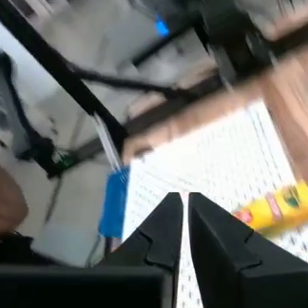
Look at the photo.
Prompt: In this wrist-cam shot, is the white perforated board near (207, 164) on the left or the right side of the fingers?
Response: right

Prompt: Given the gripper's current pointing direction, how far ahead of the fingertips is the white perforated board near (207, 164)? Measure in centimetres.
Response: 26.4cm

